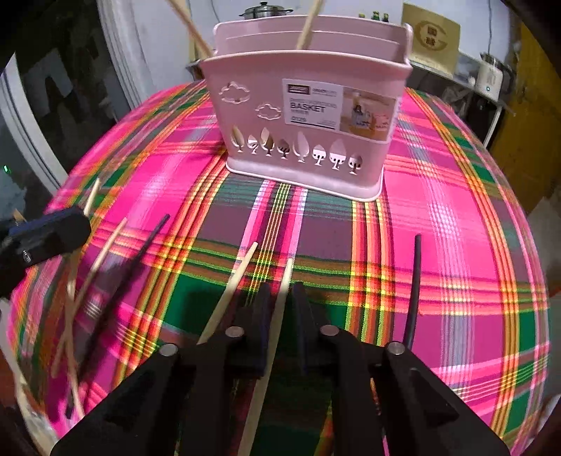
Report the depth value at pixel 169,91. I need it in millimeters.
432
which of pixel 293,168 and pixel 415,336 does the camera see from farther away
pixel 293,168
Which of pixel 435,241 and pixel 140,107 is the camera farther from?
pixel 140,107
